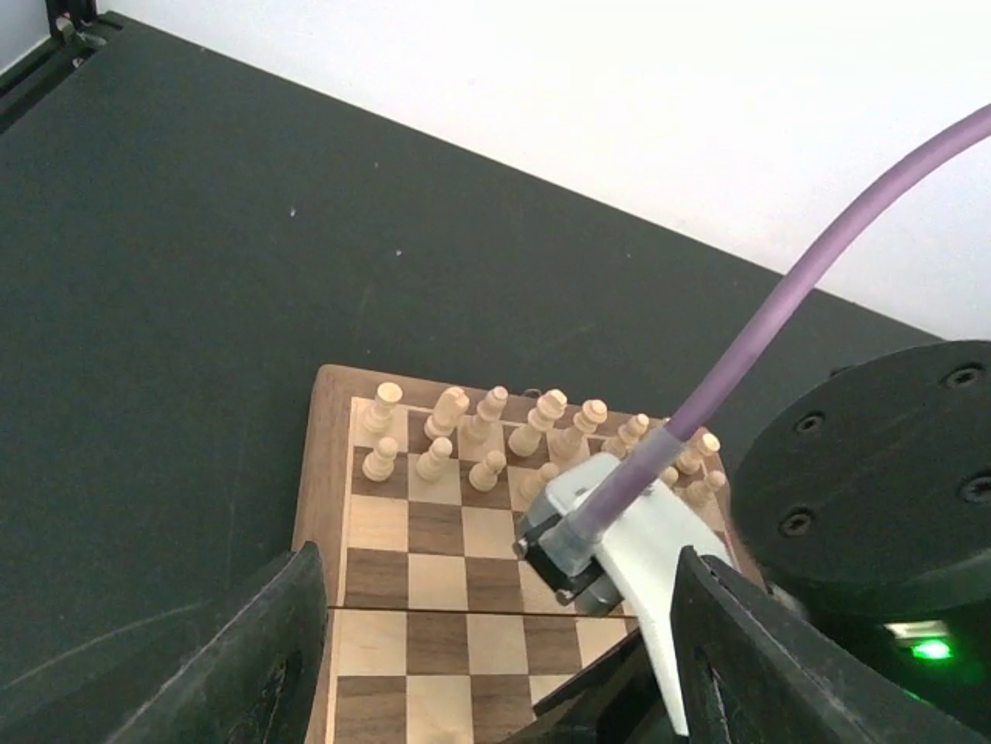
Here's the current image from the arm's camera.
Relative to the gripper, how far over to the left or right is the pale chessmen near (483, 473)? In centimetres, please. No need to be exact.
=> Left: 1 centimetre
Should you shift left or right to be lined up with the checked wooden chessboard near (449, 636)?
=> Left
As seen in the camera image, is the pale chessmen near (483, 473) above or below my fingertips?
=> Above
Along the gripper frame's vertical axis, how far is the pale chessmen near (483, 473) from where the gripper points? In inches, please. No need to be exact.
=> Down: 5 inches
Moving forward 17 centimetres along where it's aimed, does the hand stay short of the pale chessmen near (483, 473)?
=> Yes
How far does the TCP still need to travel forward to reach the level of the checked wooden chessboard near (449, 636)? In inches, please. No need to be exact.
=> 5 inches
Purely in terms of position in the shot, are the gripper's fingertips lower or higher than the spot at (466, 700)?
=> Higher
